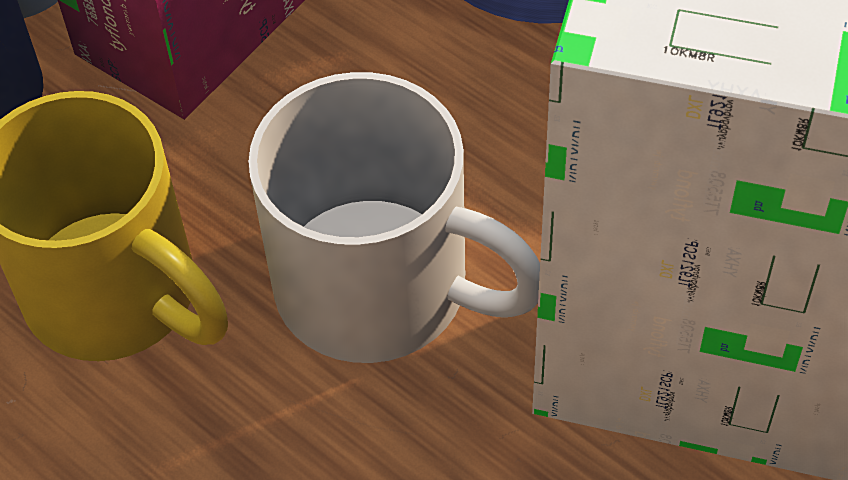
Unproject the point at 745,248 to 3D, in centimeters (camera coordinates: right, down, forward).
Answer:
(9.7, 0.3, 50.2)

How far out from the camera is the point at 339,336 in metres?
0.626

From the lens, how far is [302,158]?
63.9 cm

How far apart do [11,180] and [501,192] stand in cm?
19.6

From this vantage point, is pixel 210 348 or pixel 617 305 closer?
pixel 617 305

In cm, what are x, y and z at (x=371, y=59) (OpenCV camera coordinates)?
(-2.3, -7.9, 72.5)

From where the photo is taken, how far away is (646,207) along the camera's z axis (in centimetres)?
49.8

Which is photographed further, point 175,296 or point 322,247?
point 175,296

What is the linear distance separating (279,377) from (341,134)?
0.097 meters

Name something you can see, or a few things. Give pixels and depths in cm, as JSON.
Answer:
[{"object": "mug", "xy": [81, 192], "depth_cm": 66.3}]

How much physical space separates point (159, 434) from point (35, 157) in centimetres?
11.6

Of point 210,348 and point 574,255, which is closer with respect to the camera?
point 574,255

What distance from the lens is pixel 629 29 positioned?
46.0cm

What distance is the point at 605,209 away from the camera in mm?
505

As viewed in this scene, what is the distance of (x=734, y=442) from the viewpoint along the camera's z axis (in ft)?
1.977

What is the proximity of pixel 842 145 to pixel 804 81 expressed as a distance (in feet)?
0.068

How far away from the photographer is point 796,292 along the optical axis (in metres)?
0.514

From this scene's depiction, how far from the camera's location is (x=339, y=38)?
2.404 ft
